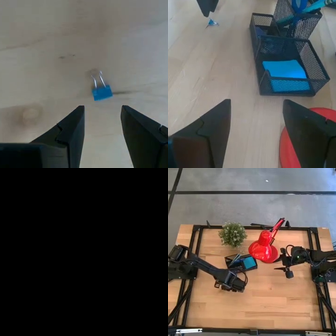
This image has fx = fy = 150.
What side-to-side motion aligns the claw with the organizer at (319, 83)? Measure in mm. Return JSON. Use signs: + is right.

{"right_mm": 125}

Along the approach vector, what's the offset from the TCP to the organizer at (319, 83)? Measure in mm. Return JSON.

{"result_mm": 148}

